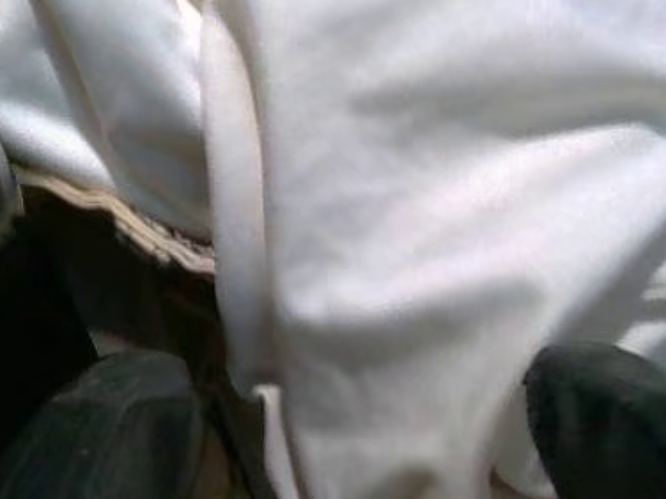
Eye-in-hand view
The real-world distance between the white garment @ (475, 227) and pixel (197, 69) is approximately 6.3 centimeters.
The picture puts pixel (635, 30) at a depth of 14.7 centimeters.
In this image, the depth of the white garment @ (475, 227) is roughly 12.7 centimeters.
